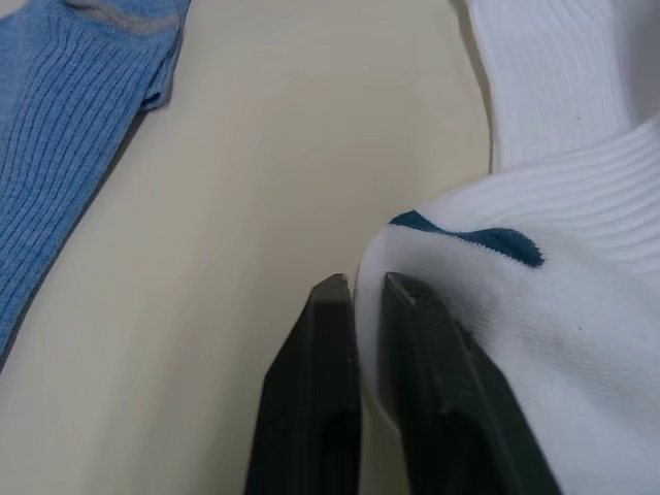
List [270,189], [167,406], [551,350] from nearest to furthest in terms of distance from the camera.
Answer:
1. [551,350]
2. [167,406]
3. [270,189]

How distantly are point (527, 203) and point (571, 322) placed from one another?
0.108 feet

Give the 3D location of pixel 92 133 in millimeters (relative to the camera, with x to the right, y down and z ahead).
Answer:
(-79, -38, 136)

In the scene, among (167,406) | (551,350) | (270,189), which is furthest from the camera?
(270,189)

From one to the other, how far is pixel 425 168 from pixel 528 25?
0.07 meters

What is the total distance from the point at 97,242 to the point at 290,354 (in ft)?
0.28

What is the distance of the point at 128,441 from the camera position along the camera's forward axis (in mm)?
96

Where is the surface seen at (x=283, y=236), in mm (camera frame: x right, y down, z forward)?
(-13, -3, 115)

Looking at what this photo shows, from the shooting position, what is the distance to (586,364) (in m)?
0.08

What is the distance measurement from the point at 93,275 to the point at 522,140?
0.13 metres

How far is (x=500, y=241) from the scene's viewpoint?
0.293ft

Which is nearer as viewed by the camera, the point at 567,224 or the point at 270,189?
the point at 567,224

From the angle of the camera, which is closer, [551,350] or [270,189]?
[551,350]

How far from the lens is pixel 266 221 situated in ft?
0.39

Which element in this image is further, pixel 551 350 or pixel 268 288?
pixel 268 288

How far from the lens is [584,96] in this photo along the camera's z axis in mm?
122

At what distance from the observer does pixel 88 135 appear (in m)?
0.14

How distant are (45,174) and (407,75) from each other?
0.406 feet

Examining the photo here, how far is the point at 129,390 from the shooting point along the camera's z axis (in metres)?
0.10

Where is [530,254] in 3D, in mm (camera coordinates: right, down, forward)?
(42, 2, 85)

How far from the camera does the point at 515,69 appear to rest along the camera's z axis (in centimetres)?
13.2

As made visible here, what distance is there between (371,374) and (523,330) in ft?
0.10

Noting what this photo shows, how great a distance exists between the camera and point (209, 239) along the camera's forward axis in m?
0.12
